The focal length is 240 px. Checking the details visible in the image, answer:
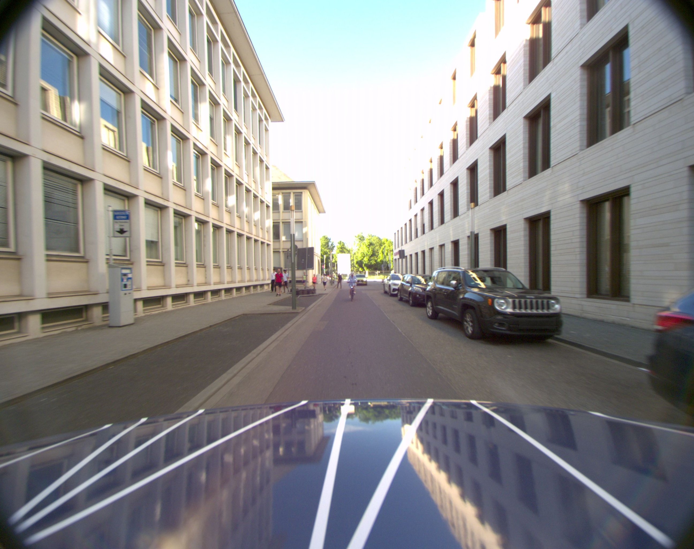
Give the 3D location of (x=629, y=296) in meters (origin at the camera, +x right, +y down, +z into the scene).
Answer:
(7.42, 0.50, 6.44)

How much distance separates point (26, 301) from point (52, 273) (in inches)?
32.9

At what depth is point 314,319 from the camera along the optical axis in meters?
9.30

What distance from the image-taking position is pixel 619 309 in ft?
21.0

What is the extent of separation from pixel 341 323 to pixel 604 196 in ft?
27.6

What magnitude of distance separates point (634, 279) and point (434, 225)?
1485 centimetres

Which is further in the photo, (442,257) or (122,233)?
(442,257)

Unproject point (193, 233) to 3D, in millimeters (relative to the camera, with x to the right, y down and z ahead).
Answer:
(-6637, -1868, 10434)

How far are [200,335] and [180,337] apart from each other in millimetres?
502

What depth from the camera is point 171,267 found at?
9.11 metres

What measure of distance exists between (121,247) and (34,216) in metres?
2.38

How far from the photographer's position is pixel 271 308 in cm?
1121

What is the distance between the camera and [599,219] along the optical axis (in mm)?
7268

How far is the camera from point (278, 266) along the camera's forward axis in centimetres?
2800

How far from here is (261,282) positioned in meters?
18.2

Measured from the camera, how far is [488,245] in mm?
12480

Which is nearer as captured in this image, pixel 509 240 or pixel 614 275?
pixel 614 275

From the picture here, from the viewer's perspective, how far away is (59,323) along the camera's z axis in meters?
5.84

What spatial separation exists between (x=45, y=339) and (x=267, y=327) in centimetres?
478

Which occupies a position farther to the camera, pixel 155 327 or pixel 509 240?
pixel 509 240

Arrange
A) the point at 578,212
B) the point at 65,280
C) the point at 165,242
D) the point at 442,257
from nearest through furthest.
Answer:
the point at 65,280, the point at 578,212, the point at 165,242, the point at 442,257

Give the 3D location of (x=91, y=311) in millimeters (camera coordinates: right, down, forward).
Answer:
(-6762, 886, 6419)

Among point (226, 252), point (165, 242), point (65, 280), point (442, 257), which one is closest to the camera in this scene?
point (65, 280)
